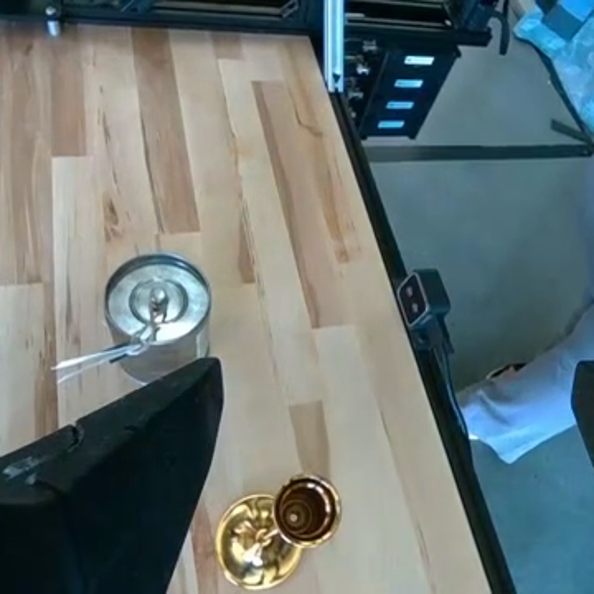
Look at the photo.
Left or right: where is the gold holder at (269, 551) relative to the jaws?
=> Left.
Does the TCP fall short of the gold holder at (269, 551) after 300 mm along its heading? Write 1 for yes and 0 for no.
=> 0
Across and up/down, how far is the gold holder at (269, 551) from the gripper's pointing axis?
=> 74 mm left and 265 mm down.
